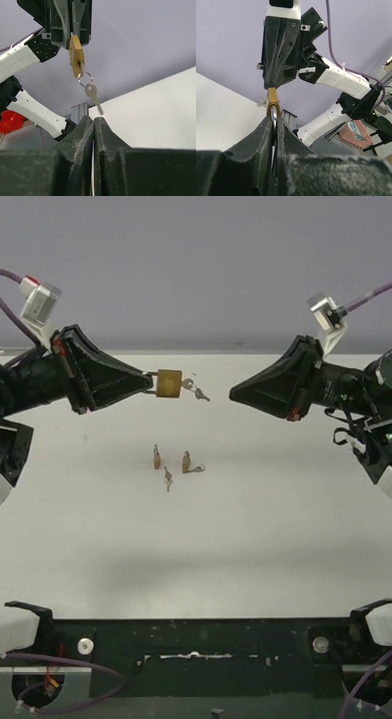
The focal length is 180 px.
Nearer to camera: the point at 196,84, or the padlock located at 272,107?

the padlock located at 272,107

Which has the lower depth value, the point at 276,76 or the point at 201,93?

the point at 276,76

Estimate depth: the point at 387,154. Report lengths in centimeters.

272 cm

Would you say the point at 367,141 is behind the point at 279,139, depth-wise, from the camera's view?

yep

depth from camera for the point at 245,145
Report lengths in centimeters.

8 cm

